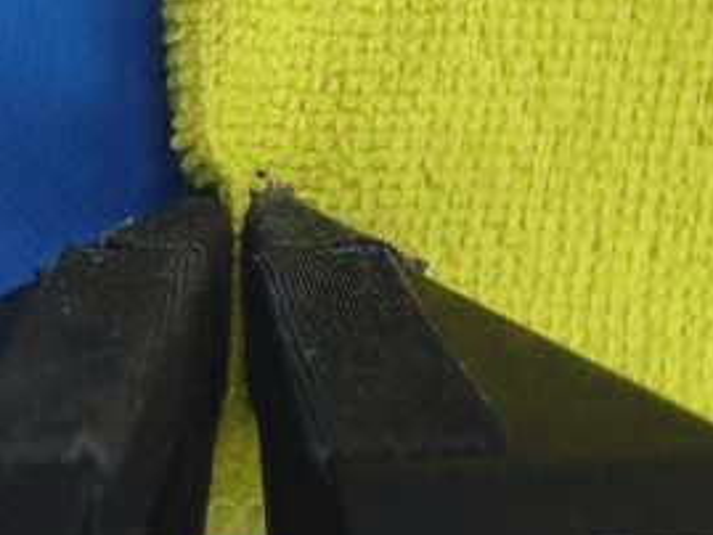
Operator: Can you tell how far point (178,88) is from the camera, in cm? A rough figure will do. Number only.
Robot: 15
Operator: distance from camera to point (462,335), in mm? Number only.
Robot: 113
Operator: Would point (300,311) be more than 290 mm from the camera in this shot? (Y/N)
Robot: N
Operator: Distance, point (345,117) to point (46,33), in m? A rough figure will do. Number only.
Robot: 0.03
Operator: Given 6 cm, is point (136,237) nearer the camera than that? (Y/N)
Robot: N
